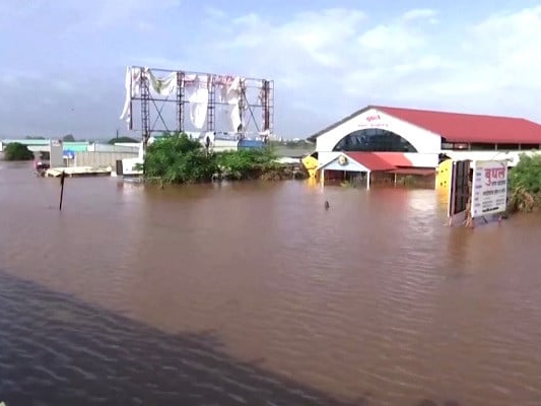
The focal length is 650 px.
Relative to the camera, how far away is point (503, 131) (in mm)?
43090

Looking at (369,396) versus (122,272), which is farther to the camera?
(122,272)

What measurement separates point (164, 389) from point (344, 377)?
1832mm

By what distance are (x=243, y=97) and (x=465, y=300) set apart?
39.2 m

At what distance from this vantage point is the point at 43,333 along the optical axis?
774 centimetres

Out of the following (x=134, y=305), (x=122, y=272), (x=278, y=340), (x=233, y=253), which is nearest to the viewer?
(x=278, y=340)

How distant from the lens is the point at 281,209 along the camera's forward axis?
2209 cm

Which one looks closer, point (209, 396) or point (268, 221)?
point (209, 396)

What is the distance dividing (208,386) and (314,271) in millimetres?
5635

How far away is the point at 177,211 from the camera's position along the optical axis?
21.1 metres

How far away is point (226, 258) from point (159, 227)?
4717 millimetres

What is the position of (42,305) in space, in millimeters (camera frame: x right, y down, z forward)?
(-3208, 1433, 9016)

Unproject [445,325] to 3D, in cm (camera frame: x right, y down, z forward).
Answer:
(226, 159, 849)

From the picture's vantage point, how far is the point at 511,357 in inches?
290

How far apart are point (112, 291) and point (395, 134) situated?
100 feet

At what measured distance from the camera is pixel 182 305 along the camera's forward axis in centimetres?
921

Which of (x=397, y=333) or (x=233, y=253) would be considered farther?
(x=233, y=253)

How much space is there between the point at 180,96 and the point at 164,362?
3804 centimetres

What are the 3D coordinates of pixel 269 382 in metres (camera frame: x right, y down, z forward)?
(-0.01, 1.78, 6.44)

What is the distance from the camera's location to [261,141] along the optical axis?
5044 cm

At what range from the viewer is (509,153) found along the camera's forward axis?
39.8 m

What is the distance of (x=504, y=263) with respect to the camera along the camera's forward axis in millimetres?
12774

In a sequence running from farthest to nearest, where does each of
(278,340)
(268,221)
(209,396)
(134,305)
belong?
(268,221), (134,305), (278,340), (209,396)
